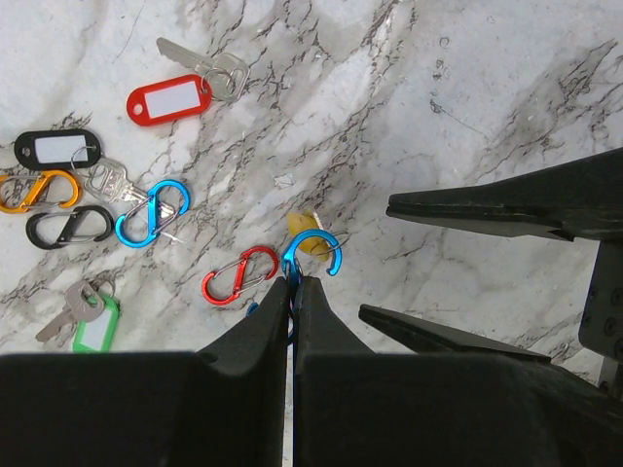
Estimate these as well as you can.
distance camera the spot at pixel (400, 71)
(Unit: cm) -> 21.8
As seen in the photo, which lies farther from the camera: the spot at pixel (280, 302) or the spot at pixel (405, 143)? -> spot at pixel (405, 143)
I'd like to know the distance between the spot at pixel (407, 286) and the spot at pixel (400, 71). (Unit: cm) -> 13.0
